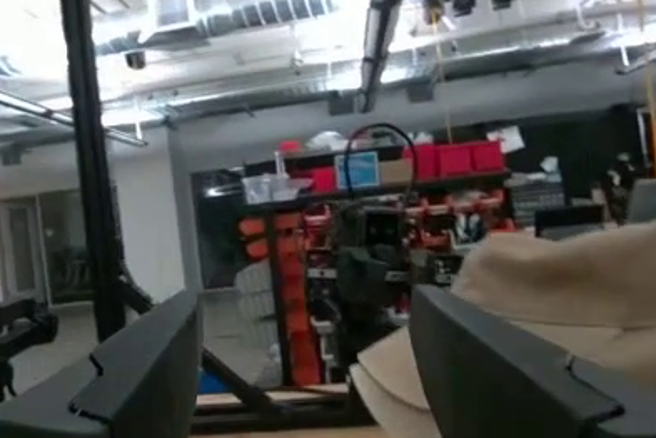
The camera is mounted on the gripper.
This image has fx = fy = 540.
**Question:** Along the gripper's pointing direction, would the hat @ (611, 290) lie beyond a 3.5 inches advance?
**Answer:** yes

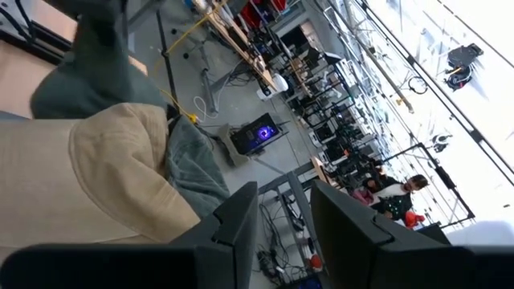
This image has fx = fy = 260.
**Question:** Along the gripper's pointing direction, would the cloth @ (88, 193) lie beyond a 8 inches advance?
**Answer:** no

